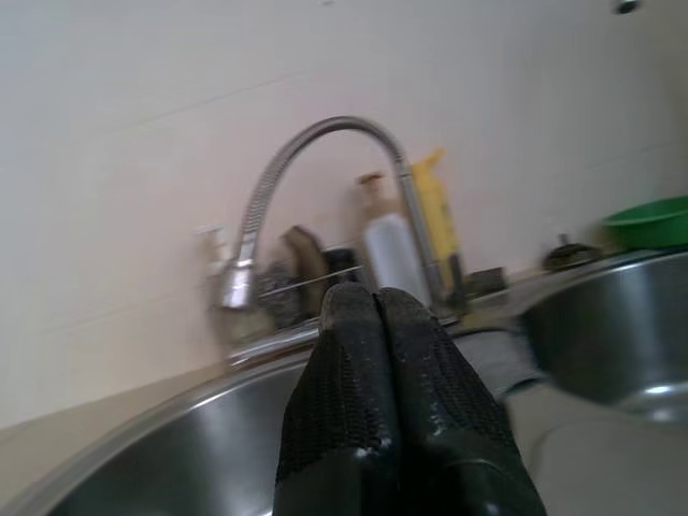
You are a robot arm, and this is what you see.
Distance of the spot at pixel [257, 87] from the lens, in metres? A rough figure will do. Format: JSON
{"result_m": 0.57}

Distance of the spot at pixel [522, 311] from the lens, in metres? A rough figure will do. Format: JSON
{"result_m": 0.47}

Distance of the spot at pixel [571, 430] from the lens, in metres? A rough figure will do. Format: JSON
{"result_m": 0.25}

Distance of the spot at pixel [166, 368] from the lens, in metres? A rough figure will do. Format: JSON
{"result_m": 0.59}

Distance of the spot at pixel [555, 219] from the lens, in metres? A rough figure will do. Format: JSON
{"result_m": 0.61}

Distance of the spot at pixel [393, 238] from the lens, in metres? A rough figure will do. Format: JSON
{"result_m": 0.53}

